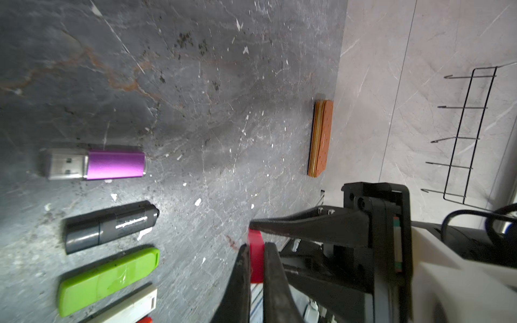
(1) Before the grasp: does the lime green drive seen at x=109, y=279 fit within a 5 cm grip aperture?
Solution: yes
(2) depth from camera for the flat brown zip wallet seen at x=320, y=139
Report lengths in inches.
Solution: 18.3 in
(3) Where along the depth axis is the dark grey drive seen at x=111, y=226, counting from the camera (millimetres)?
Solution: 120 mm
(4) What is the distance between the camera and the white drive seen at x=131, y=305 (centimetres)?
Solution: 14.0 cm
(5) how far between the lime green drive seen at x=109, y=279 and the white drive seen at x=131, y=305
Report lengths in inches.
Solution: 1.4 in
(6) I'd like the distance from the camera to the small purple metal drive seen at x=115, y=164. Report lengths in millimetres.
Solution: 116 mm
